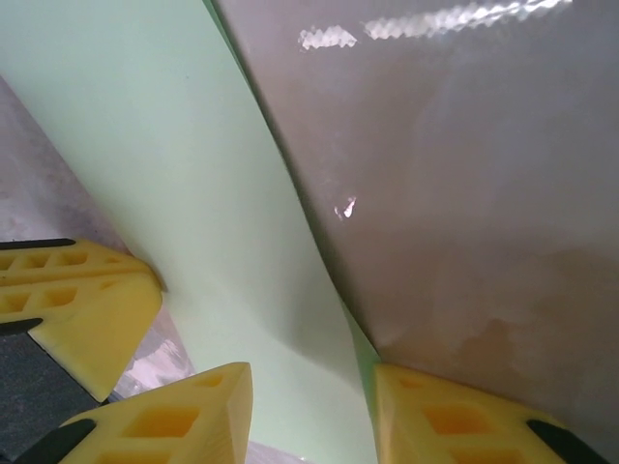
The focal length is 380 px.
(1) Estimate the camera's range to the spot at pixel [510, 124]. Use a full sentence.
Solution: The camera sees the spot at pixel [510, 124] at a depth of 4.8 centimeters.
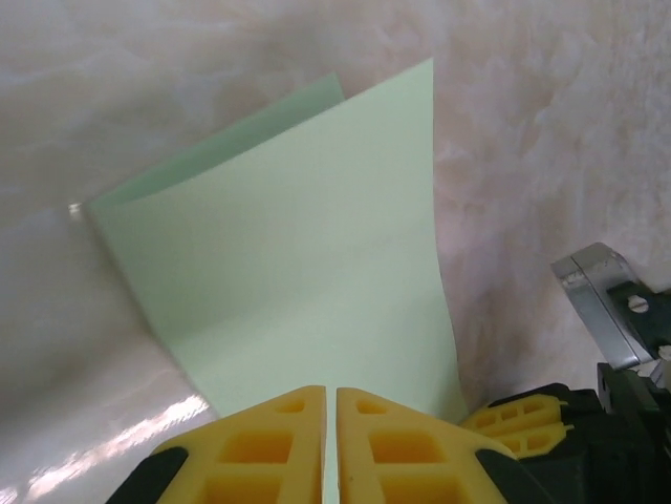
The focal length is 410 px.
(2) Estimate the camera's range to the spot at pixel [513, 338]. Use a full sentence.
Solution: The camera sees the spot at pixel [513, 338] at a depth of 23.5 centimeters.
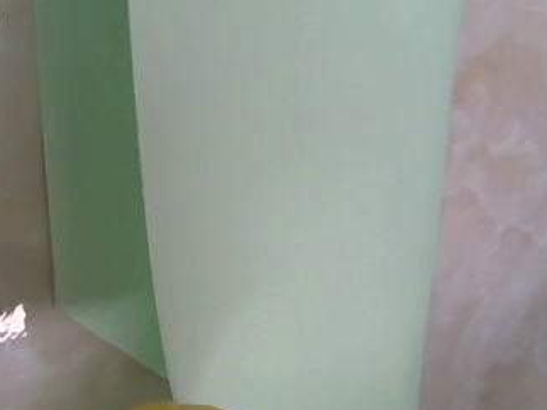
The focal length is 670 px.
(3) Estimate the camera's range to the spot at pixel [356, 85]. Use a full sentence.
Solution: The camera sees the spot at pixel [356, 85] at a depth of 13.7 centimeters.
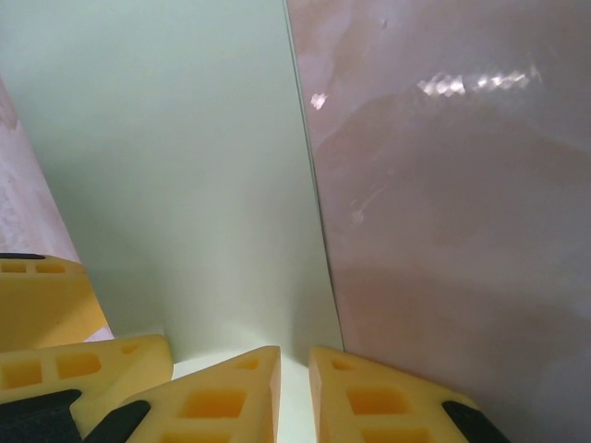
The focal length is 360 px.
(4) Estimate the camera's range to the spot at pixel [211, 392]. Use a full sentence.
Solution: The camera sees the spot at pixel [211, 392] at a depth of 7.0 centimeters.
